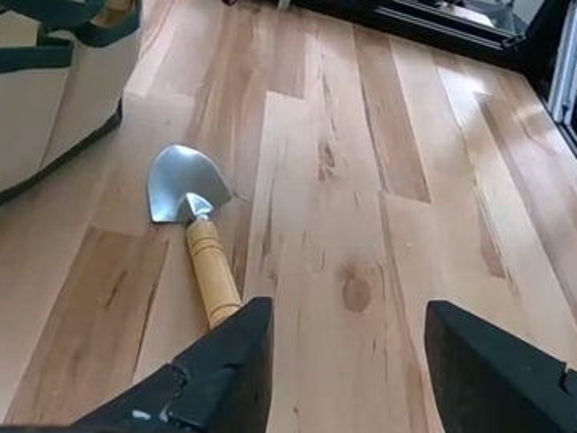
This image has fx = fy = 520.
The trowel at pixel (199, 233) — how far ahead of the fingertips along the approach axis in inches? 6.6 in
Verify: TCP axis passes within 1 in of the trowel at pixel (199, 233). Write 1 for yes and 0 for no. 0
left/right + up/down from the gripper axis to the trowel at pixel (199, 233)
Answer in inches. left: 2.7 in and down: 1.4 in
